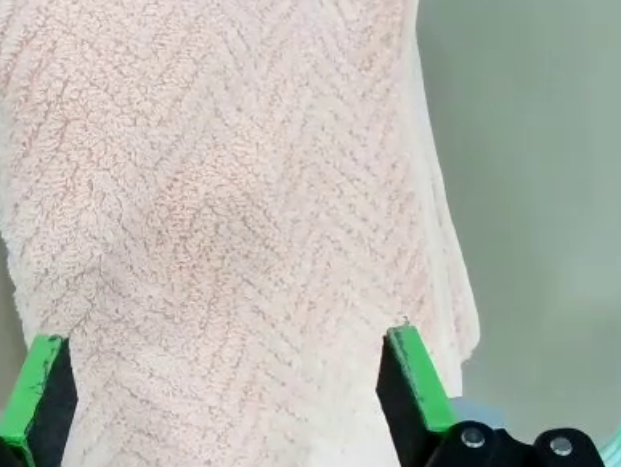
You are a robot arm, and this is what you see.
1. So which is further, the spot at (106, 342) or the spot at (294, 445)?
spot at (294, 445)
2. Give an estimate of the distance between the spot at (251, 381) and the spot at (443, 145). Report lengths in meters. Number only.
0.189
3. Depth estimate for the spot at (13, 95), please. Report lengths in meters. Number only.
0.165
4. Range to the spot at (485, 193) (meters)? Number only.
0.357
